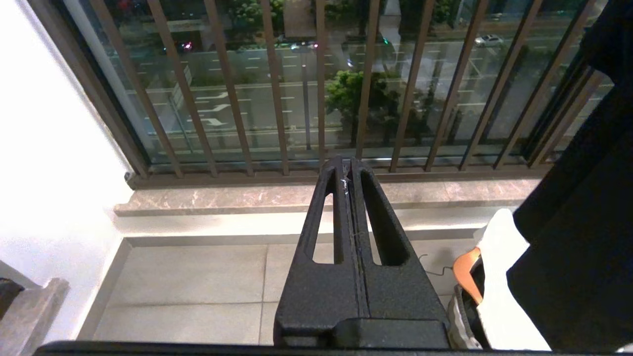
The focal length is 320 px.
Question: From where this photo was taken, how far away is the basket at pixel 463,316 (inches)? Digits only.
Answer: 34.0

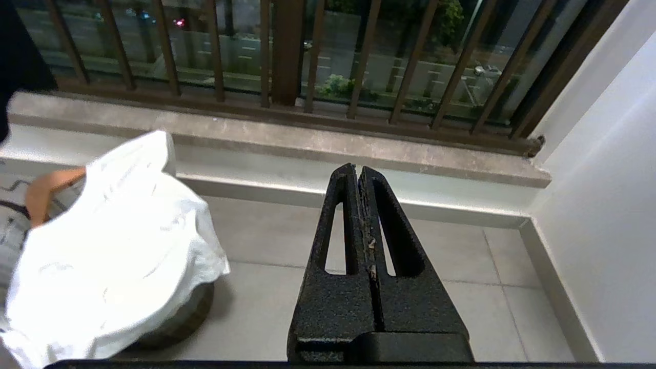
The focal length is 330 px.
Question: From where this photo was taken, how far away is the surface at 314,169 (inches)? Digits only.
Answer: 41.9

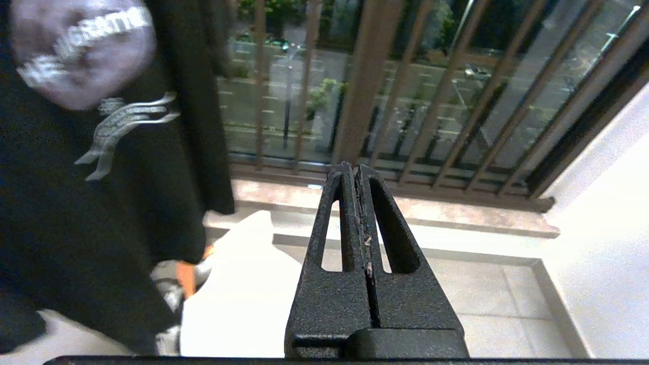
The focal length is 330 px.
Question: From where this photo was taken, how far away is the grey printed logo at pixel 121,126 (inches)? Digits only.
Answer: 15.2

